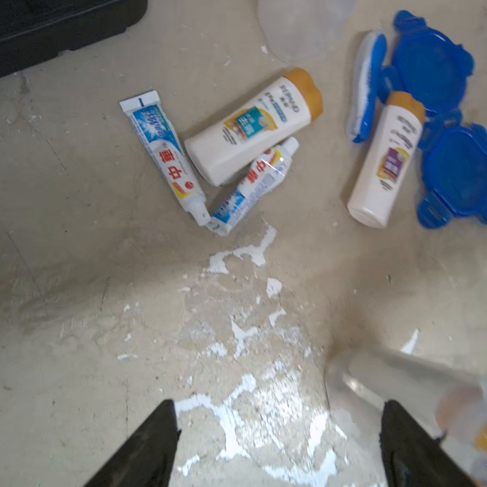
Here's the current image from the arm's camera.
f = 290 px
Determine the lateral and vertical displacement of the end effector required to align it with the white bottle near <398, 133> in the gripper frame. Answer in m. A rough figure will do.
0.10m to the right; 0.06m up
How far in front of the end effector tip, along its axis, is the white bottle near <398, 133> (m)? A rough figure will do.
around 0.21m
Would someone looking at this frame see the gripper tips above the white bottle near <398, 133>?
no
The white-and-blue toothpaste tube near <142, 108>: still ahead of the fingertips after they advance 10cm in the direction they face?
yes
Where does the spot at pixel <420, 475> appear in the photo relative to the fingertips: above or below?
below
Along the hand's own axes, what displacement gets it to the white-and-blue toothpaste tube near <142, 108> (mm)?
104mm to the left; 82mm up; 182mm forward
